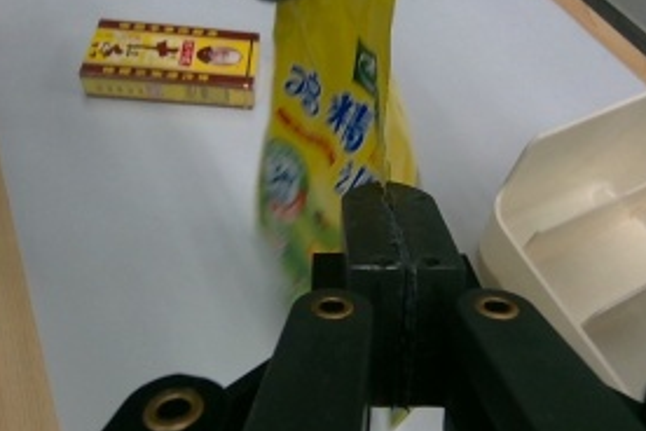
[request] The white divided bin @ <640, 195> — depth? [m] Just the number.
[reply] 0.31
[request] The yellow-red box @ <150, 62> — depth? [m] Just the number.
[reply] 0.36
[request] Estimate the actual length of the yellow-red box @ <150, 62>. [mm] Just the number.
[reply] 120
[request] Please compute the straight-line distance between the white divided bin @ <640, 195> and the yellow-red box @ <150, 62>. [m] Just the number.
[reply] 0.33
